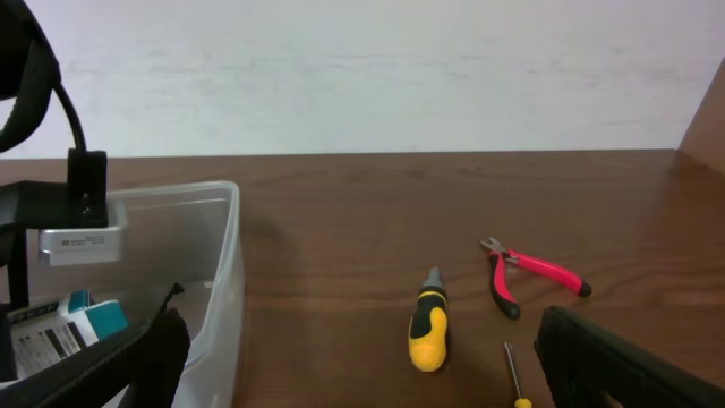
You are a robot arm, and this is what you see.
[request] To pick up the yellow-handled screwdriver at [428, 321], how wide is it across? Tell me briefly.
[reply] Looks like 1 inch.
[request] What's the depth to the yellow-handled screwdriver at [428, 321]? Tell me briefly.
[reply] 11 inches, roughly.
